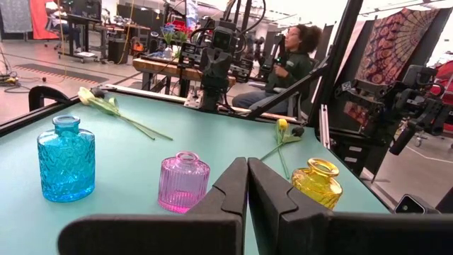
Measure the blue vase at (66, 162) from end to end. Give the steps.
True size ≈ 11.7 cm
Edge pixels: (66, 115), (66, 201)
Size in pixels = 201 − 115 = 86 px
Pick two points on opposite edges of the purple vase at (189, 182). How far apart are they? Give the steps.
True size ≈ 6.6 cm
Edge pixels: (160, 179), (206, 185)
Size in pixels = √((206 − 160)² + (185 − 179)²) = 46 px
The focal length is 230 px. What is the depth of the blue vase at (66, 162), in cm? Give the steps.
Depth = focal length × true size ÷ size in pixels = 230 × 11.7 ÷ 86 = 31.3 cm
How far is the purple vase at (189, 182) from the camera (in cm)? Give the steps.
Depth = focal length × true size ÷ size in pixels = 230 × 6.6 ÷ 46 = 33.0 cm
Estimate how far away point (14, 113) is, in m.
2.377
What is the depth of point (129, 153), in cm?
45.6
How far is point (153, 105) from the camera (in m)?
0.740
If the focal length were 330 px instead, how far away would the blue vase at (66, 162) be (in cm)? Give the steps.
Depth = focal length × true size ÷ size in pixels = 330 × 11.7 ÷ 86 = 44.9 cm
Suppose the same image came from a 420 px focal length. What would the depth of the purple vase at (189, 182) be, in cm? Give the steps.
Depth = focal length × true size ÷ size in pixels = 420 × 6.6 ÷ 46 = 60.3 cm
